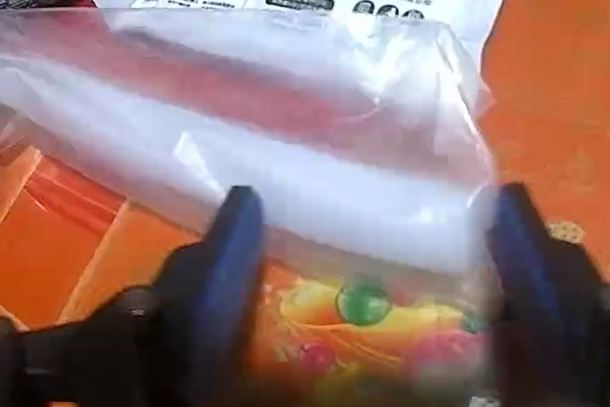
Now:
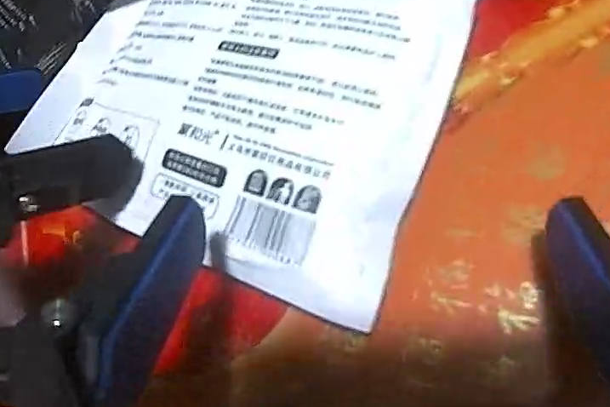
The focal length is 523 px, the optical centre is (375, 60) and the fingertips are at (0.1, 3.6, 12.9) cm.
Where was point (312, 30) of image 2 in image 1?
out of view
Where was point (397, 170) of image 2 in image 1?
[482, 7]
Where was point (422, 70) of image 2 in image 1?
out of view
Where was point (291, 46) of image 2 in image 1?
out of view
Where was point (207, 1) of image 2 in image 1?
out of view
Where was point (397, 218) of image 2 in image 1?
[482, 43]
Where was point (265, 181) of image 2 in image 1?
[373, 7]
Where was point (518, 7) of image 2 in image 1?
out of view
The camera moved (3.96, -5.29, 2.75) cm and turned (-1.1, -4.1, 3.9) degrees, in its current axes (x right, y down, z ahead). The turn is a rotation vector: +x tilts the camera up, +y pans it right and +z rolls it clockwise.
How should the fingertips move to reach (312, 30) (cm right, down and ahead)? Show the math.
Same point in image 1: out of view, so can't triangulate
Depth ≈ 16.9 cm
Right of the camera = (x − centre x) × depth ÷ focal length = (312 − 375) × 16.9 ÷ 523 = -2.0 cm
Down from the camera = (y − centre y) × depth ÷ focal length = (30 − 60) × 16.9 ÷ 523 = -1.0 cm
From the fingertips = (right, down, depth) − fingertips = (-2.0, -1.0, 16.9) − (0.1, 3.6, 12.9) = (-2.1, -4.6, 4.0) cm
Would closing now pinch that exact spot? no
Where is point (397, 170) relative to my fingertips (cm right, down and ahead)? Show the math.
Same point in image 1: (482, 7)
Lens distortion: small
Corrected for the turn = (482, 7) rotated by (1.1, 4.1, -3.9) degrees = (518, -13)
Shift in y = -13 − 170 = -183 px
Pixels from centre = -13 − 60 = -73 px
Depth = (focal length × move down − pixels from centre × move ahead) ÷ shift = (523 × (-5.29) − (-73) × 2.75) ÷ (-183) = (-2766.67 − (-200.75)) ÷ (-183) = -2565.92 ÷ (-183) = 14.0 cm
Right of the camera = (x − centre x) × depth ÷ focal length = (397 − 375) × 14.0 ÷ 523 = 0.6 cm
Down from the camera = (y − centre y) × depth ÷ focal length = (170 − 60) × 14.0 ÷ 523 = 2.9 cm
From the fingertips = (right, down, depth) − fingertips = (0.6, 2.9, 14.0) − (0.1, 3.6, 12.9) = (0.5, -0.7, 1.1) cm
Would closing now pinch that exact spot? maybe
